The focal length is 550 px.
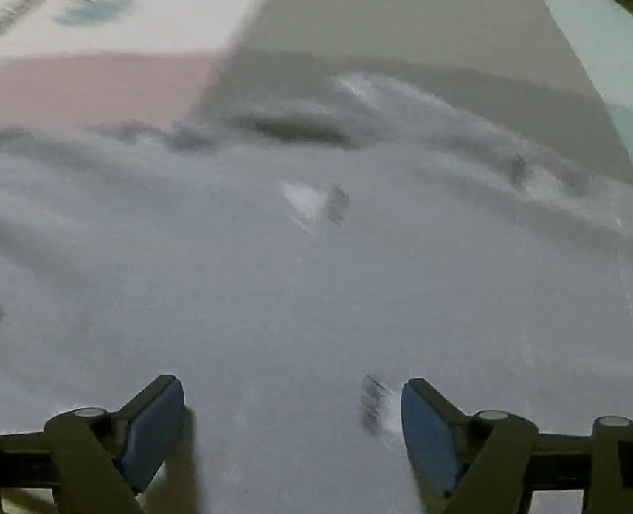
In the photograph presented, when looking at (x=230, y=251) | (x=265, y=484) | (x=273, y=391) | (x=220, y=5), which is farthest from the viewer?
(x=220, y=5)

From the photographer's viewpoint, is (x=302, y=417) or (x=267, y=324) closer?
(x=302, y=417)

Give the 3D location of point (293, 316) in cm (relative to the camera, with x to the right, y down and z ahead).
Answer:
(-0.8, 2.1, 19.1)

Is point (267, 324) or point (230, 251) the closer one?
point (267, 324)

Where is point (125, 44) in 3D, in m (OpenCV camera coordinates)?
(-0.129, -0.146, 0.341)

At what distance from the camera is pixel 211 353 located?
0.589 feet

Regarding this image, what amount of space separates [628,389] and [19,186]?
0.898 ft

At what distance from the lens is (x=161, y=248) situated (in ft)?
0.689

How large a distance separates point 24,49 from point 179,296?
0.918ft

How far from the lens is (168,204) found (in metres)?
0.228

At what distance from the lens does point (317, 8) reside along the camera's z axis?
37.9 cm

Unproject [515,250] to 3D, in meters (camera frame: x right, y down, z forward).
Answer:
(0.082, -0.003, 0.216)

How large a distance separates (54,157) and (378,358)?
0.610 ft

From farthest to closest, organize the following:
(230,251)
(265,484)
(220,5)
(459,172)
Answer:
(220,5) > (459,172) > (230,251) > (265,484)

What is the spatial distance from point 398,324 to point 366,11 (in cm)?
27.7

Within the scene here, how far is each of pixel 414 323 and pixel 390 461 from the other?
0.172ft

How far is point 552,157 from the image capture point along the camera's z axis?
25.1 cm

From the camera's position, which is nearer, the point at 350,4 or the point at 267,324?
the point at 267,324

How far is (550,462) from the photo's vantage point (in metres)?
0.080

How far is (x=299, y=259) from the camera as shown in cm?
20.8

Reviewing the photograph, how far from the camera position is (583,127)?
28.5cm

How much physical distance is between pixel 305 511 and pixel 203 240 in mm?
113

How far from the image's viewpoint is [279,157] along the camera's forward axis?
24.7 cm
